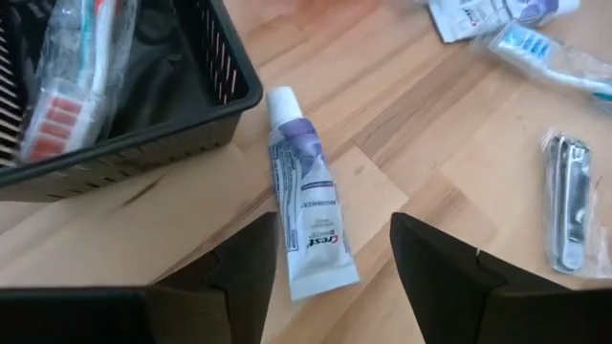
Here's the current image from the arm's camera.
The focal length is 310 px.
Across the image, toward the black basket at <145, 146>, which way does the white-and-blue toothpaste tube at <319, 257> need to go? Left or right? Left
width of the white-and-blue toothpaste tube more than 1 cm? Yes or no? Yes
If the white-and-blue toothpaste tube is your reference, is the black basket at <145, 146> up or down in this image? Up
